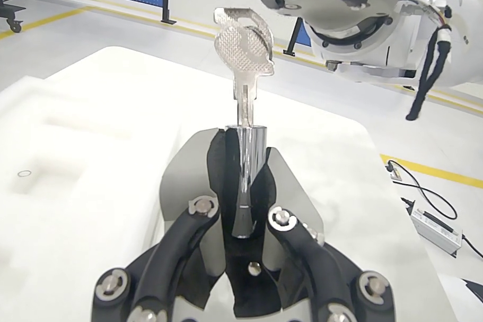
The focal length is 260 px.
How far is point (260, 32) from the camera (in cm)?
10.3
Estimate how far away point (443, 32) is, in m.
0.16
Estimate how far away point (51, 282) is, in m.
0.17
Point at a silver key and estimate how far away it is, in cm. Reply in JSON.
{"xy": [245, 49], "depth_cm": 10.4}
